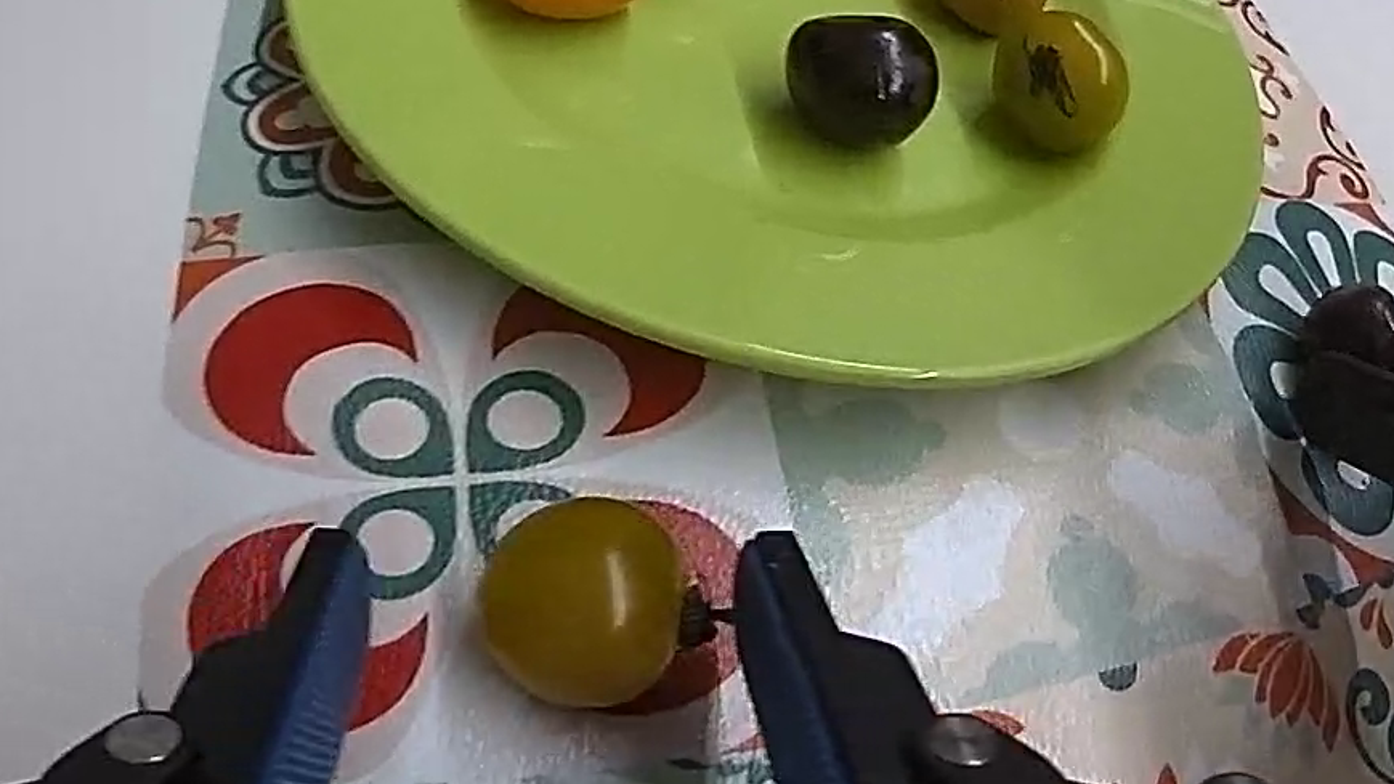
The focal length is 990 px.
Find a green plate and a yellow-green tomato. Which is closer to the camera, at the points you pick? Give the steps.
Green plate: at (692, 210), depth ~ 16.7 cm
Yellow-green tomato: at (583, 603), depth ~ 11.8 cm
Comparison: 11.8 < 16.7
Answer: yellow-green tomato
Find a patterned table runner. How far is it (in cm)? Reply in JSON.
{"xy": [964, 499], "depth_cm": 15.0}
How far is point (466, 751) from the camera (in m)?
0.13
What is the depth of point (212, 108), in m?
0.20
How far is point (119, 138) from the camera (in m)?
0.19
